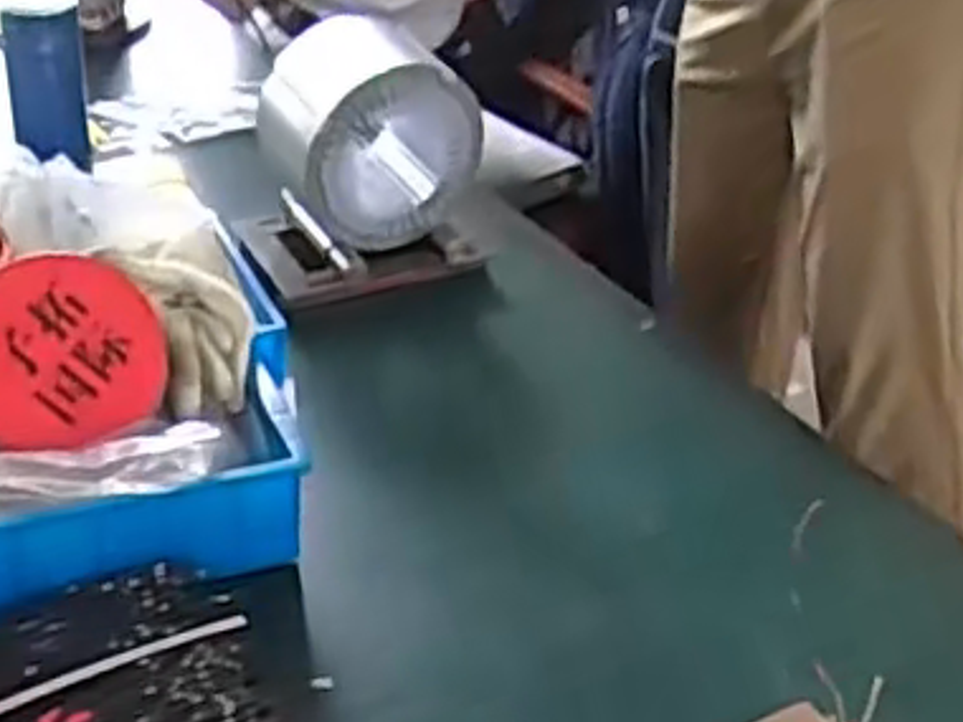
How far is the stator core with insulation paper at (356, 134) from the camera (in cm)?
116.8
